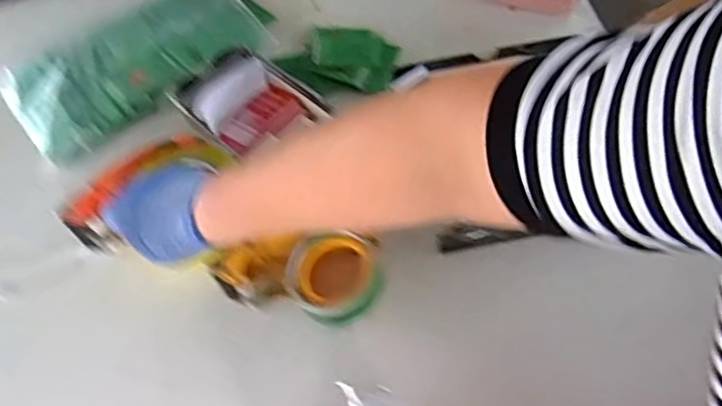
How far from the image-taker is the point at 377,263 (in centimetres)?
62.7

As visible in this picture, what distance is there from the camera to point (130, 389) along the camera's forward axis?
1.992 ft

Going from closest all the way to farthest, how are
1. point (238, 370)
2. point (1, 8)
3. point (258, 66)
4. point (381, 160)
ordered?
1. point (381, 160)
2. point (238, 370)
3. point (258, 66)
4. point (1, 8)

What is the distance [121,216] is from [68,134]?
0.852 feet

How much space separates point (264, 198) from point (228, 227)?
50 millimetres

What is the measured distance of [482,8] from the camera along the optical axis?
31.11 inches

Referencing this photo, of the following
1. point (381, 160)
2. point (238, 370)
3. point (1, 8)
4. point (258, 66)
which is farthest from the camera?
point (1, 8)

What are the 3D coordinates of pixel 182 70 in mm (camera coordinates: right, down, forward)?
(-208, -157, 773)

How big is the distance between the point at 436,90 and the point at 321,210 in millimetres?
125

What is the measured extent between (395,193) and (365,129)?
4.5cm

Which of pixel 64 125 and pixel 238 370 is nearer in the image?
pixel 238 370

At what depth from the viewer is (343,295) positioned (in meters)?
0.62

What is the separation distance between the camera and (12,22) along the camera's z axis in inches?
33.53

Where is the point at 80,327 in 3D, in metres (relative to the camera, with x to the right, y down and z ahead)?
(-0.261, 0.115, 0.639)

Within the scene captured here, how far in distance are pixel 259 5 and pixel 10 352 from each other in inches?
19.11

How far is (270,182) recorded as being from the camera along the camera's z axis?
0.44m

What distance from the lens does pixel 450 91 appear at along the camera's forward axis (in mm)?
353

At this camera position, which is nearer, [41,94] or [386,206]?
[386,206]

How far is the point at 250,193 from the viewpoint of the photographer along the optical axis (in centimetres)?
45.3

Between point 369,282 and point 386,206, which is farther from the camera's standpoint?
point 369,282

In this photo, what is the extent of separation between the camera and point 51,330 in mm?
642

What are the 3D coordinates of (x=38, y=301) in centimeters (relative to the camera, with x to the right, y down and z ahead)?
(-30.9, 9.3, 66.0)

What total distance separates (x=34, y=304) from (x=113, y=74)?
0.28 m
